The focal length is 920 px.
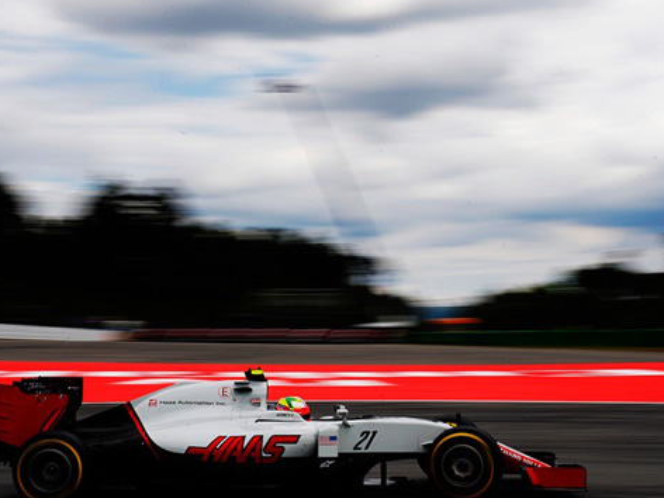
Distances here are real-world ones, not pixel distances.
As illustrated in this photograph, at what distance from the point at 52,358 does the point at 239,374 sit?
8173 millimetres

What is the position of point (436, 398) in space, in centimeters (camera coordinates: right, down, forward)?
(152, 217, 1329)

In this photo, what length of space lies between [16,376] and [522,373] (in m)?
9.83

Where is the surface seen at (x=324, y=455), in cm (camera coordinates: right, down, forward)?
(-5, 133, 592)

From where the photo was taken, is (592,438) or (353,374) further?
(353,374)

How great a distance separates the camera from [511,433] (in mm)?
9845

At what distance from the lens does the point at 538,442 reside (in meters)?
9.23

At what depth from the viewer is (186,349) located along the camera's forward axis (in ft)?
91.1

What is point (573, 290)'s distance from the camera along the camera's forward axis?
4106cm

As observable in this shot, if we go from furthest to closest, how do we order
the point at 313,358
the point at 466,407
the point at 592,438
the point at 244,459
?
the point at 313,358 → the point at 466,407 → the point at 592,438 → the point at 244,459

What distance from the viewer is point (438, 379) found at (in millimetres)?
17073

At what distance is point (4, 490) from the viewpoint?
6793mm

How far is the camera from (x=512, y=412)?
11.6 m

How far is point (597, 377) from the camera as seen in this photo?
1748cm

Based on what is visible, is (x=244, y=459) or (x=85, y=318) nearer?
(x=244, y=459)

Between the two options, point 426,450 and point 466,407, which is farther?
point 466,407

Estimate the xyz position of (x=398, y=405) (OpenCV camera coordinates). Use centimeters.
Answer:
(89, 209, 1224)

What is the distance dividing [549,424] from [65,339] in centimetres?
2726

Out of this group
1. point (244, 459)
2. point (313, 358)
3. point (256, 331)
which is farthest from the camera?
point (256, 331)

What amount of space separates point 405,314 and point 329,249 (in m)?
29.7

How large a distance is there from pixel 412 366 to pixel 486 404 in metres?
8.30

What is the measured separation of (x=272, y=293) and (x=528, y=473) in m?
39.3

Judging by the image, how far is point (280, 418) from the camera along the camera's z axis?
6.19 meters
